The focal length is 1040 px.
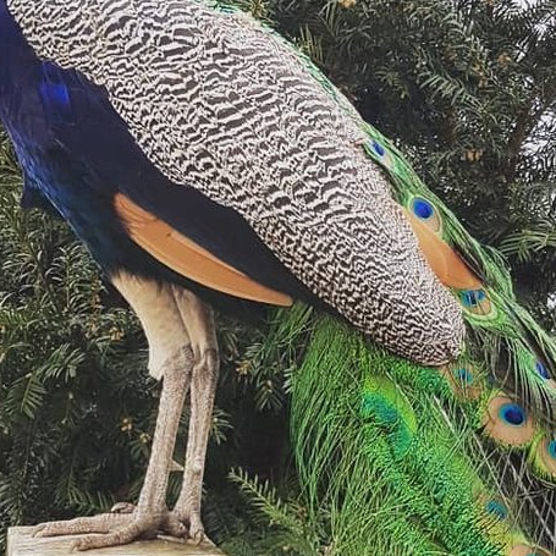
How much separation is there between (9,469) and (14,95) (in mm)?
987

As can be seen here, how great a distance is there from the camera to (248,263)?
1.62 meters

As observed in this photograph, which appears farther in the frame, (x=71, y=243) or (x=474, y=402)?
(x=71, y=243)

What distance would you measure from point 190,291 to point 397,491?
479mm

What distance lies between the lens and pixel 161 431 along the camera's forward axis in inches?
66.9

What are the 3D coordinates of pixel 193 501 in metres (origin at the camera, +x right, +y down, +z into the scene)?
(-0.14, 0.36, 1.67)

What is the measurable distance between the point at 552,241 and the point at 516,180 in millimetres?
187

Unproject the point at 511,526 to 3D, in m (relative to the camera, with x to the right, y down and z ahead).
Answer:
(0.39, 0.42, 1.71)

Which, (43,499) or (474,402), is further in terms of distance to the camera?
(43,499)

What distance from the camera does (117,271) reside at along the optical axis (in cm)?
170

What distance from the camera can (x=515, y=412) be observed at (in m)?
1.79

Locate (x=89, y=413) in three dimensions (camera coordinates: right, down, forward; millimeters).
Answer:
(-404, 294, 2248)

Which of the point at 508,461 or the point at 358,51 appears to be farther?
the point at 358,51

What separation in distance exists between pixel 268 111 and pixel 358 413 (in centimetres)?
52

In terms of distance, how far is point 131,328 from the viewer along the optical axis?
7.44 ft

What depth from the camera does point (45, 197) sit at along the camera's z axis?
1.82 m

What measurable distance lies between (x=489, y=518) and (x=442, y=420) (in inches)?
7.1

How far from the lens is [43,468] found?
230 centimetres

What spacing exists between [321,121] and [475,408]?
547mm

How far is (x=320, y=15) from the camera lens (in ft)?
7.89

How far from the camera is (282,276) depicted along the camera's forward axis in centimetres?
162
